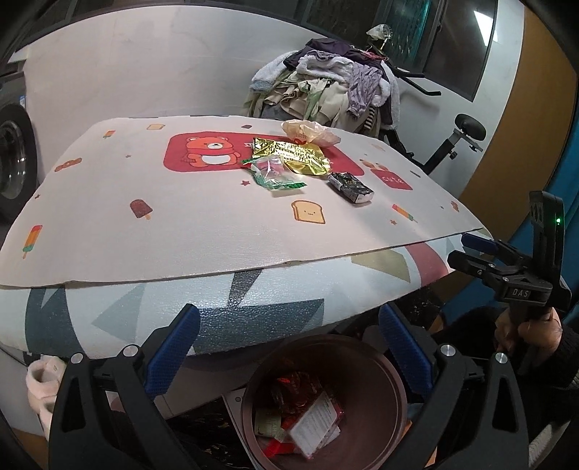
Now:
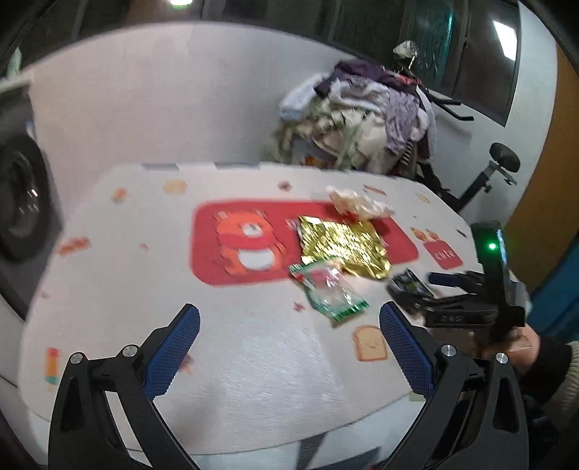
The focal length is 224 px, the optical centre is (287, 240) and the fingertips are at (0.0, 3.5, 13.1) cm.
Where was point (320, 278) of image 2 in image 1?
[265, 165]
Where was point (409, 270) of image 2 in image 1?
[350, 174]
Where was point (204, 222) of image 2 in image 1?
[177, 142]
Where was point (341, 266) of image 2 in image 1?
[285, 163]
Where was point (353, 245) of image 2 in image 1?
[297, 153]
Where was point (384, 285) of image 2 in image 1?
[324, 181]
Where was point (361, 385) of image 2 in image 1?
[297, 236]
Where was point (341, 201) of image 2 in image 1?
[291, 128]
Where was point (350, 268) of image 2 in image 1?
[293, 167]
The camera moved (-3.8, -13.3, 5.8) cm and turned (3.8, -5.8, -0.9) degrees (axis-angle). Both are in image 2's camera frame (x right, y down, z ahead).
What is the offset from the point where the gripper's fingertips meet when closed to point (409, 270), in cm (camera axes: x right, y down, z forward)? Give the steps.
Match in image 1: (350, 174)
Lens distortion: too large to triangulate
Depth by eye: about 29.3 cm
Right of the camera: about 18.0 cm
Down from the camera: about 4.4 cm
From the fingertips = (right, down, depth) - fingertips = (18.0, 4.4, 29.3) - (0.0, 3.5, 13.1) = (18.0, 0.9, 16.2) cm
Is that point where the fingertips would close? no
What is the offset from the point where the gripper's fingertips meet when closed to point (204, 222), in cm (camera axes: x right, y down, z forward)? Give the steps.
Match in image 1: (177, 142)
Lens distortion: too large to triangulate
Depth by eye: about 32.0 cm
Right of the camera: about -12.6 cm
Down from the camera: about -2.7 cm
From the fingertips = (right, down, depth) - fingertips = (-12.6, -2.7, 32.0) - (0.0, 3.5, 13.1) = (-12.6, -6.2, 18.9) cm
Is that point where the fingertips would close? no
